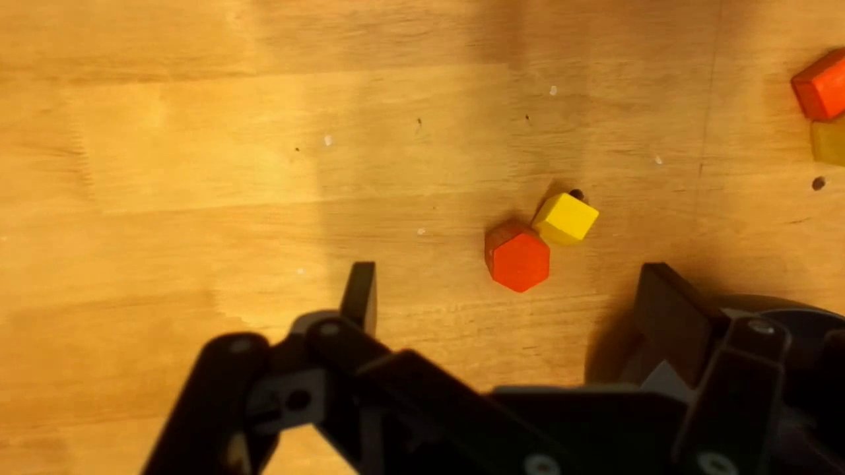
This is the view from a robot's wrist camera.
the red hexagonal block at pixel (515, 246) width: 4 centimeters.
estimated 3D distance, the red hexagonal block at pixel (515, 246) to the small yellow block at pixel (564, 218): 4 centimeters.
